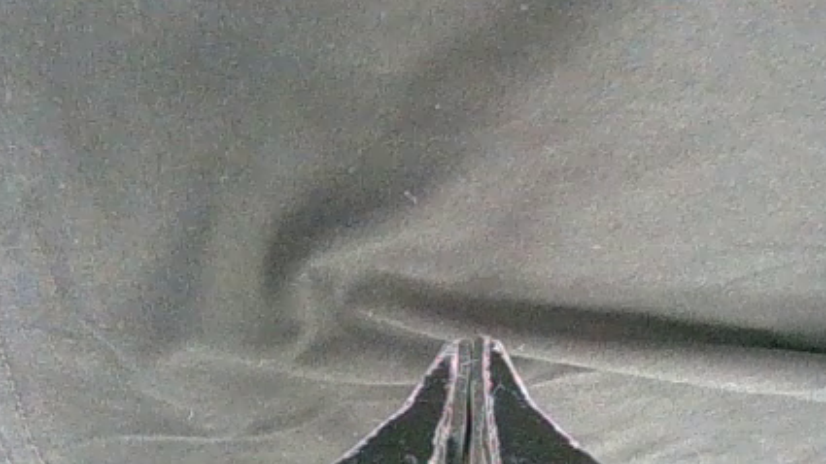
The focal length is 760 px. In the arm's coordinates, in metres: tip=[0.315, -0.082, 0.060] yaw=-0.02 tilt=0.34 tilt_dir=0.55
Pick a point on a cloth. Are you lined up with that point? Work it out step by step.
Cloth: pixel (257, 98)
Going straight down, the gripper lands at: (409, 209)
Gap right in the image ≈ -0.031 m
Gap up in the image ≈ 0.035 m
Image right, in the arm's axes = (cos(yaw), sin(yaw)) = (cos(-0.02), sin(-0.02)) = (1.000, -0.020)
Image up, in the arm's axes = (-sin(yaw), cos(yaw)) = (0.020, 1.000)
Move = gap right × image right + gap up × image up = -0.031 × (1.000, -0.020) + 0.035 × (0.020, 1.000) = (-0.030, 0.036) m
New position = tip + move = (0.315, -0.082) + (-0.030, 0.036) = (0.285, -0.046) m
Distance to move = √((-0.030)² + 0.036²) = 0.047 m
Lined up (within 0.02 m)? 0.047 ≥ 0.02, so no
